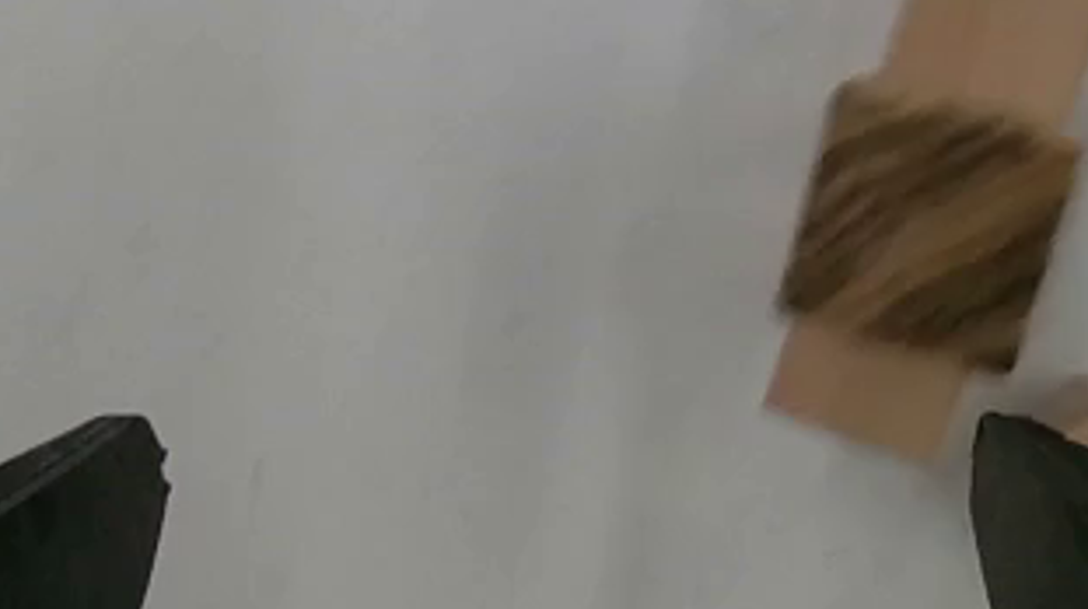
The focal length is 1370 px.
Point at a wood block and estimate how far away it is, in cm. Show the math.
Pixel: (935, 197)
Edge pixels: (810, 192), (1047, 257)
Size in the image = sqrt((1047 - 810)^2 + (257 - 192)^2) = 246 px
True size: about 2.9 cm
Distance = focal length * true size / size in the image = 1370 * 2.9 / 246 = 16.2 cm
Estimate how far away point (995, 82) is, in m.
0.21
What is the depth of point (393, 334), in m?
0.34
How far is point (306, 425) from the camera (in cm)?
35.5
